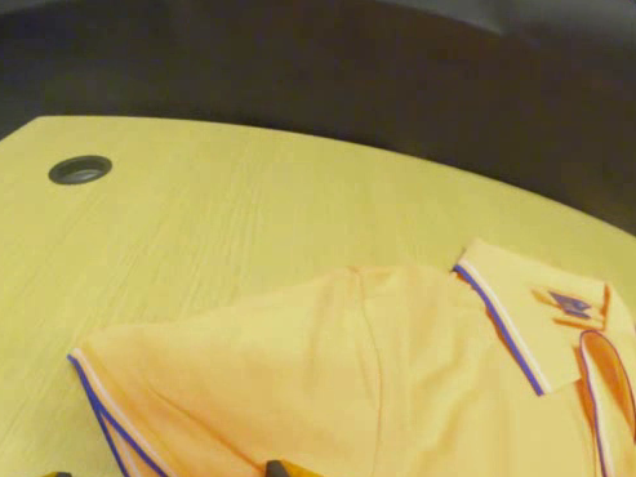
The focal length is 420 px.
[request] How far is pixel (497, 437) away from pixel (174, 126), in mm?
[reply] They're about 419 millimetres apart.
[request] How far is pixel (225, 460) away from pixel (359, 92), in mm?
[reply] They're about 395 millimetres apart.
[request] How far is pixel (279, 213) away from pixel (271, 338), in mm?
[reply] They're about 135 millimetres apart.
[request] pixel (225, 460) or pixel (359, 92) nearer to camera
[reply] The closer one is pixel (225, 460).
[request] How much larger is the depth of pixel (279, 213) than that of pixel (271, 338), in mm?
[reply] by 111 millimetres
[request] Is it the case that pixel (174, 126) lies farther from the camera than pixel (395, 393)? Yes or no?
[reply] yes
